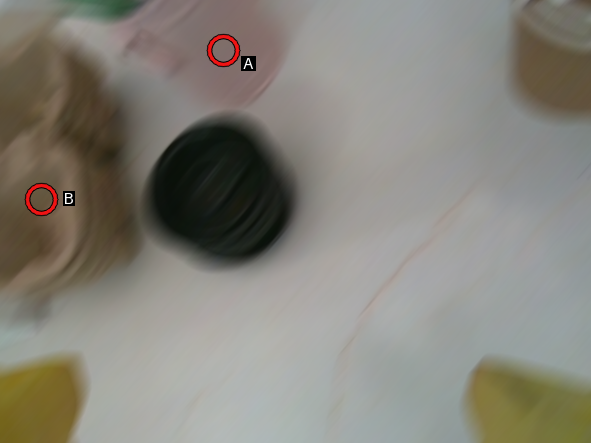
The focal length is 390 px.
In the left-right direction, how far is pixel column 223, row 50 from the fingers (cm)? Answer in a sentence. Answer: The left-right offset of pixel column 223, row 50 with respect to the end effector is 3.6 centimetres left.
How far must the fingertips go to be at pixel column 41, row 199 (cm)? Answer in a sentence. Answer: The separation between the fingertips and pixel column 41, row 199 measures 30.2 centimetres.
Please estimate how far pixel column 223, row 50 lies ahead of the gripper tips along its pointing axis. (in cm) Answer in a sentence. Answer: The forward offset of pixel column 223, row 50 from the gripper's fingertips along the gripper's pointing direction is 23.1 centimetres.
